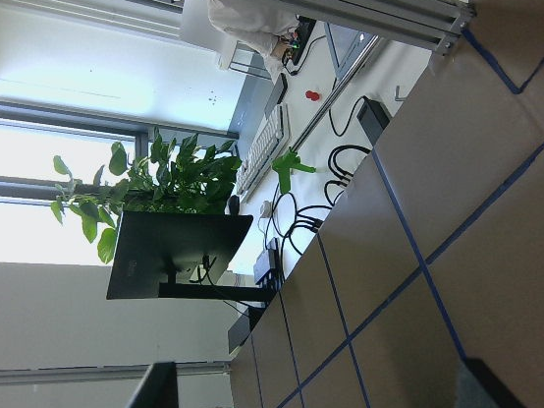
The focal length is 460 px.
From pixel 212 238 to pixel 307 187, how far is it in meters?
0.28

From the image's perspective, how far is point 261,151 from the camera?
57.90 inches

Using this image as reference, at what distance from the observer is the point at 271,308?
1160mm

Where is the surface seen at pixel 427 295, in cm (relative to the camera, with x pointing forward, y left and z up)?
(62.8, -21.5, -12.6)

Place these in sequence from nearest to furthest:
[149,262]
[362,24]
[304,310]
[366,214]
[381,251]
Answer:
[362,24], [381,251], [366,214], [304,310], [149,262]

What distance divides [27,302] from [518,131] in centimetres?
264.7

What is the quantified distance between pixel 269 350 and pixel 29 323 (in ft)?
6.05

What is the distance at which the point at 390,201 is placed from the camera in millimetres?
725

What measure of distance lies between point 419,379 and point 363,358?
0.468 ft

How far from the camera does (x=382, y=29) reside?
57.4cm

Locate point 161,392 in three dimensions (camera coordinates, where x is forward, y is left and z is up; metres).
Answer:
(0.127, 0.031, -0.052)

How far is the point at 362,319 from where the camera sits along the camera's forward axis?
771 millimetres

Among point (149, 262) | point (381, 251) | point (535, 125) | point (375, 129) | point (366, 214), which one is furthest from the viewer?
point (149, 262)

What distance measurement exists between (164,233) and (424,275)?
68.7 cm

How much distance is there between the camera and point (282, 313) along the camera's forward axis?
3.577 ft

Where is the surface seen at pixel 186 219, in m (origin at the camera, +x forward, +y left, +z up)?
(1.103, 0.207, -0.038)

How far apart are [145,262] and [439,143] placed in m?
0.85

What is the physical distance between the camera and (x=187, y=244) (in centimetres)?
118.8

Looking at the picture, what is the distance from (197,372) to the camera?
147.3 cm

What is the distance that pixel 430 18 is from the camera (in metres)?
0.57

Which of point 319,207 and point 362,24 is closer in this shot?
point 362,24

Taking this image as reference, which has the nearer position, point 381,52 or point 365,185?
point 365,185

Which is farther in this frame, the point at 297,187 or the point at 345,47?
the point at 297,187
